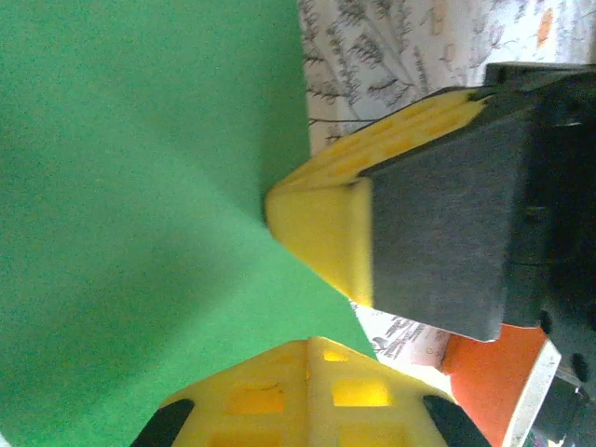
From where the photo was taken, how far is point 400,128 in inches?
3.89

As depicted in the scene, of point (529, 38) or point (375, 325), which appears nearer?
point (375, 325)

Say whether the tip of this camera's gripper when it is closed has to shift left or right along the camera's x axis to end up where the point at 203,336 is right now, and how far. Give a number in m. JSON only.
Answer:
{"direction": "left", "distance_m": 0.031}

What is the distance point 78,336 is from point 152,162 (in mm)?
44

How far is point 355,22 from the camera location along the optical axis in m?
0.12

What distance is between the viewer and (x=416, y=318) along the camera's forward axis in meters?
0.09

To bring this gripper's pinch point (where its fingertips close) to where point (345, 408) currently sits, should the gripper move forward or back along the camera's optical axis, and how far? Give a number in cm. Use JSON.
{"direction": "back", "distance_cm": 3.4}

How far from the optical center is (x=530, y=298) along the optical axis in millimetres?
92

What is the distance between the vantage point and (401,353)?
0.21 m

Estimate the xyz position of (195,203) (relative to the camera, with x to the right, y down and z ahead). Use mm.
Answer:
(-28, -5, 94)

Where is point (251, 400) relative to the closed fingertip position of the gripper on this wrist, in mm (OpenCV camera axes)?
(-12, 1, -21)

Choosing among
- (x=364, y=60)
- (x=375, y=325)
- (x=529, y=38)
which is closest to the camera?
(x=364, y=60)

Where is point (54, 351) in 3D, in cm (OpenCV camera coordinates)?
(-5.6, 2.9, 8.1)

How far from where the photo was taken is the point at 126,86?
76 mm

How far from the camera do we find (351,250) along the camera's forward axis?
0.09m

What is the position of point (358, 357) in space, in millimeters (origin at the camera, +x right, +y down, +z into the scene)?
(13, 29, 79)

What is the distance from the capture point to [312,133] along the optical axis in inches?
4.54

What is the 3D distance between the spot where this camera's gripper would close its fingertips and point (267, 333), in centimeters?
3.7

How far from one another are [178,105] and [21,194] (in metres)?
0.04

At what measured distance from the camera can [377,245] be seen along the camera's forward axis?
8.5 cm

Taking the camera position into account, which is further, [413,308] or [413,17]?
[413,17]

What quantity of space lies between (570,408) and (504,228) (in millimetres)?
390

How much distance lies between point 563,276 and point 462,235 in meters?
0.03

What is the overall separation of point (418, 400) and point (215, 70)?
0.273ft

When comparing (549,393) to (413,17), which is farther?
(549,393)

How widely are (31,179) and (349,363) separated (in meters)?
0.07

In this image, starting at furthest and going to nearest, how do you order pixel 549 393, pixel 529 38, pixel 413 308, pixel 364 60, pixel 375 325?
1. pixel 549 393
2. pixel 529 38
3. pixel 375 325
4. pixel 364 60
5. pixel 413 308
